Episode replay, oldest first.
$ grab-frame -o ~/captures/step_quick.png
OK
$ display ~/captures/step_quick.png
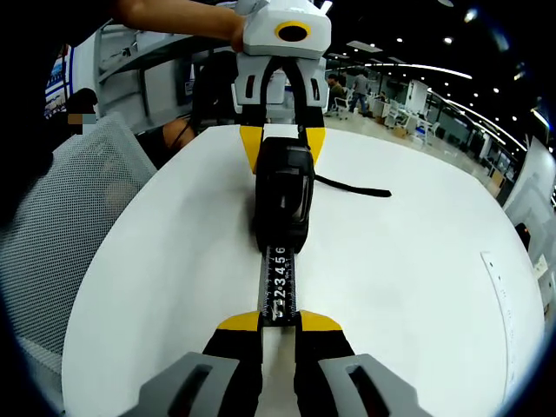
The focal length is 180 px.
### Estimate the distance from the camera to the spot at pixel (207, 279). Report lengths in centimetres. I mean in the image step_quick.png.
14.2 centimeters

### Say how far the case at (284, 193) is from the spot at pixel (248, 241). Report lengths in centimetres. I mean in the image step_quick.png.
6.8 centimeters

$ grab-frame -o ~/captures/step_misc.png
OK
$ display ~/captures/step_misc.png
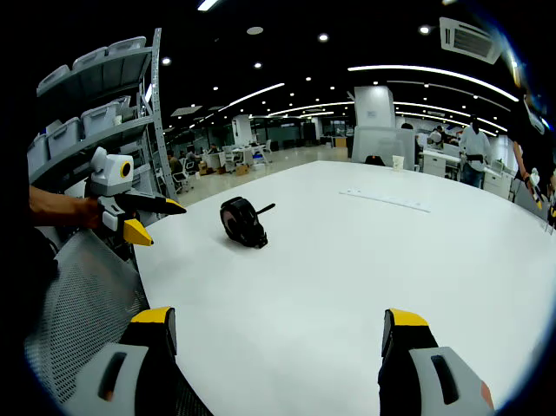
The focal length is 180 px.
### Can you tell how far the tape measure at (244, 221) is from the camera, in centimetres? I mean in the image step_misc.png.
32.7 centimeters

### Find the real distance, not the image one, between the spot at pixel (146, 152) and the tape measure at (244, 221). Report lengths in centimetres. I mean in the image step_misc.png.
145.1 centimeters

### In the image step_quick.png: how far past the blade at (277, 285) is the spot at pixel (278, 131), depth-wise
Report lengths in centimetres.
30.7 centimeters

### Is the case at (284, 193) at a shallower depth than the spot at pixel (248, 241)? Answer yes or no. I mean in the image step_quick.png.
yes

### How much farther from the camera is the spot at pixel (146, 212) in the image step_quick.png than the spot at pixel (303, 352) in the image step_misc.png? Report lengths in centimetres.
4.4 centimeters

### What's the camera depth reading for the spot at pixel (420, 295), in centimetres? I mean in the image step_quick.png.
13.4 centimeters

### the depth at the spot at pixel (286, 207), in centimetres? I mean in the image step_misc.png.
50.1 centimeters

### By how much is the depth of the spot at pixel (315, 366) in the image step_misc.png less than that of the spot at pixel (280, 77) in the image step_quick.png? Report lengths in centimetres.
68.3 centimeters

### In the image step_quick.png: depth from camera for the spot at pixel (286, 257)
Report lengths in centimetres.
14.7 centimeters

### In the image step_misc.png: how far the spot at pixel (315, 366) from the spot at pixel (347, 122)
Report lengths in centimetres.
672.9 centimeters

